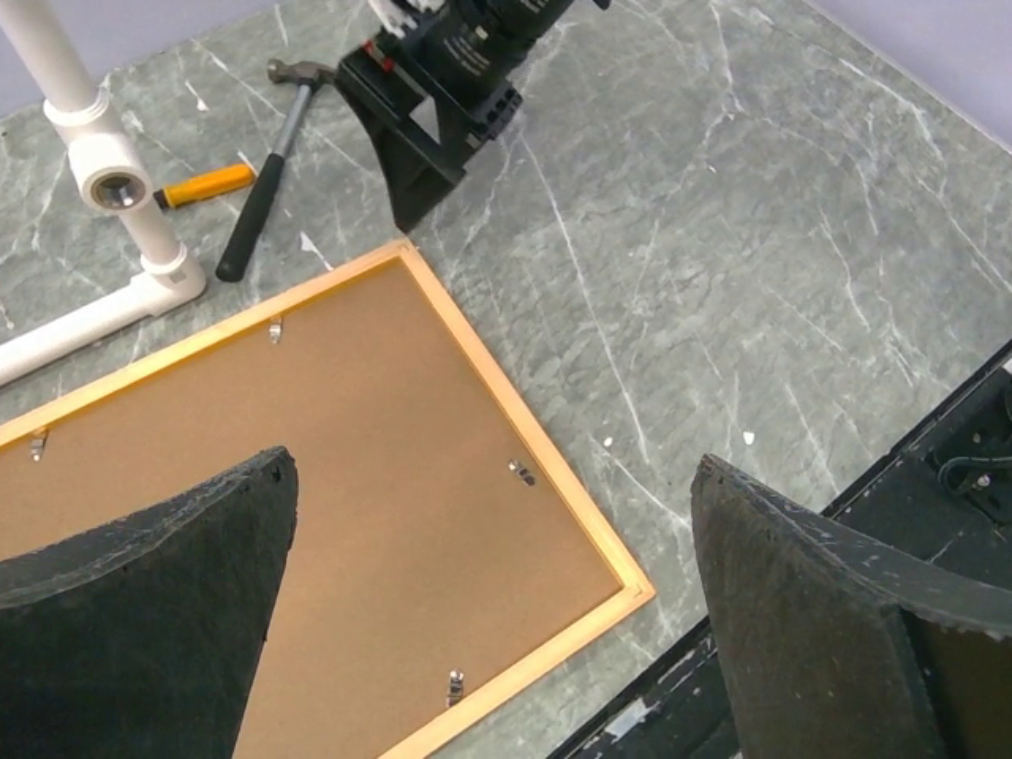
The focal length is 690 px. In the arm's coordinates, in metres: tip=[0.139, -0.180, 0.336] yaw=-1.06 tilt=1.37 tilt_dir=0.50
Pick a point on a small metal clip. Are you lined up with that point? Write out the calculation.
Small metal clip: at (456, 675)
Where the gripper would land, going straight down: (471, 642)
Gap right in the picture ≈ -0.009 m
Gap up in the picture ≈ -0.020 m
Picture right, in the arm's axes = (cos(yaw), sin(yaw)) = (cos(-1.06), sin(-1.06)) = (0.489, -0.872)
Picture up, in the arm's axes = (-sin(yaw), cos(yaw)) = (0.872, 0.489)
Move = gap right × picture right + gap up × picture up = -0.009 × (0.489, -0.872) + (-0.020) × (0.872, 0.489) = (-0.022, -0.002) m
Goal = tip + move = (0.139, -0.180) + (-0.022, -0.002) = (0.117, -0.182) m
Length of the move = √((-0.022)² + (-0.002)²) = 0.022 m
Lined up (within 0.02 m)? 0.022 ≥ 0.02, so no
